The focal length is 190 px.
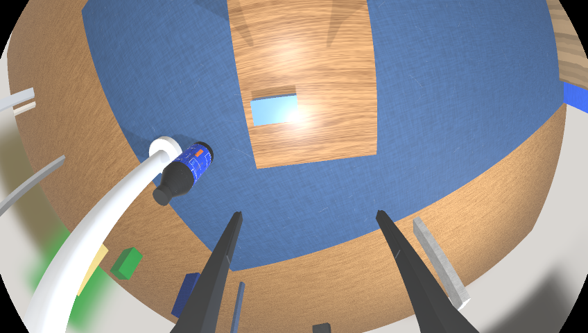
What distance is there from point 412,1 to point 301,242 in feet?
2.120

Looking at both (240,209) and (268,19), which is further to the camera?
(240,209)

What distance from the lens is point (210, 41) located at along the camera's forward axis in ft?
0.950

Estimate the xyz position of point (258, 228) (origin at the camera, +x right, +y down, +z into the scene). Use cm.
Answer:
(-9.1, 16.2, 48.5)

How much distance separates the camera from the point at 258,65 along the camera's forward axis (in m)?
0.314

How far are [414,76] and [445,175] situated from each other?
28.6cm

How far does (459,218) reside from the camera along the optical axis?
4.523ft

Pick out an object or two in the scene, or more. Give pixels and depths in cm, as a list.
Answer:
- block [274, 109]: 30.4 cm
- bottle [183, 173]: 27.8 cm

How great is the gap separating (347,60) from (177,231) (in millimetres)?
1685

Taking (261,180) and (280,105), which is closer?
(280,105)

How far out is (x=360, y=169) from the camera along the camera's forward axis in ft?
1.347

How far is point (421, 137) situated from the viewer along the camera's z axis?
1.231ft

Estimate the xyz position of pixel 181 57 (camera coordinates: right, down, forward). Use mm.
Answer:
(-223, -216, 298)

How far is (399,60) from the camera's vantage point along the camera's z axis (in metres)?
0.305

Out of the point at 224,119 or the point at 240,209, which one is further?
the point at 240,209

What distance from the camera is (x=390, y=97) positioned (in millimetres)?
340

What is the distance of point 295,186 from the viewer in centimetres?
42.8

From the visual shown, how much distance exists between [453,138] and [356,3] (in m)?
0.389
